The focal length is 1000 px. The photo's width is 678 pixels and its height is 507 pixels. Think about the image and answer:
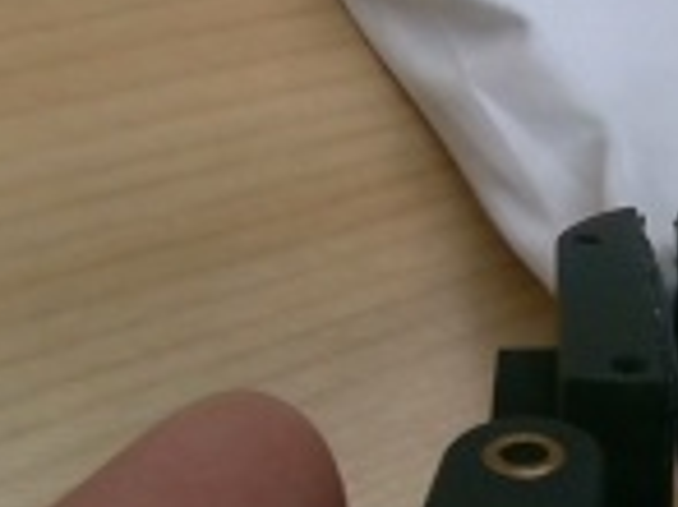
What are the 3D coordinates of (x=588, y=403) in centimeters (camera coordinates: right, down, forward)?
(1.9, 1.2, 7.6)

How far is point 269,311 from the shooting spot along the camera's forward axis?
0.147 metres

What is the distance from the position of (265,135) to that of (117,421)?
2.05 inches

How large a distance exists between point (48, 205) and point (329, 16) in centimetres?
5.9

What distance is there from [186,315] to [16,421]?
0.024 meters

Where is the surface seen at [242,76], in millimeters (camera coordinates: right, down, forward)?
(-15, -29, 173)

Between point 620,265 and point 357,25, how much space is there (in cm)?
10.1

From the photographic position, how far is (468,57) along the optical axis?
0.554 feet

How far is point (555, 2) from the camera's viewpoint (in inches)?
7.48

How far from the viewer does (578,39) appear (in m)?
0.185

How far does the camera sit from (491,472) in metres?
0.068

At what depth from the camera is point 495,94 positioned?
164 mm

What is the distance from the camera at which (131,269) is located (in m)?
0.150

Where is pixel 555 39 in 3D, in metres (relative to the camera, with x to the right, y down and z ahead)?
(0.041, -0.040, 0.184)

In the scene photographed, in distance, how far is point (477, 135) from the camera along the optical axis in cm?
15.8

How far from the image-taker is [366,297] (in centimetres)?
14.9
